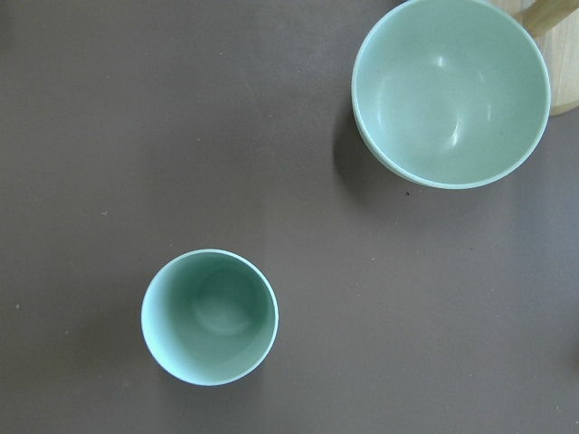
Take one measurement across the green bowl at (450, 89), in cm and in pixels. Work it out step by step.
True size ~ 13.5 cm
Edges: (351, 94), (550, 94)
Size in pixels = 550 - 351 = 199 px
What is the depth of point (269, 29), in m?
0.337
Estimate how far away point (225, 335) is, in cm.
31.2
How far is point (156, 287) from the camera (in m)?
0.242
